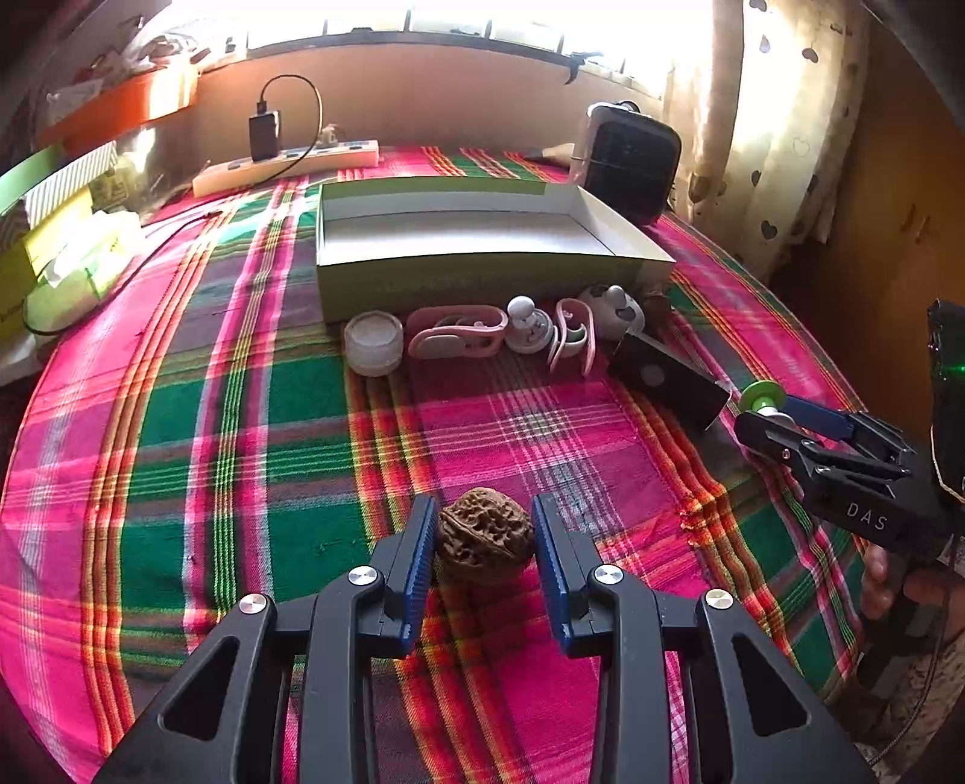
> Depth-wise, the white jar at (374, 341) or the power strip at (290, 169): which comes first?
white jar
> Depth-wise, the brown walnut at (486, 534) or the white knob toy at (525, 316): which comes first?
brown walnut
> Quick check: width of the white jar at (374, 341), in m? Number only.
0.026
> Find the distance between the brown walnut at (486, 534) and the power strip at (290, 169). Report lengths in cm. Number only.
47.7
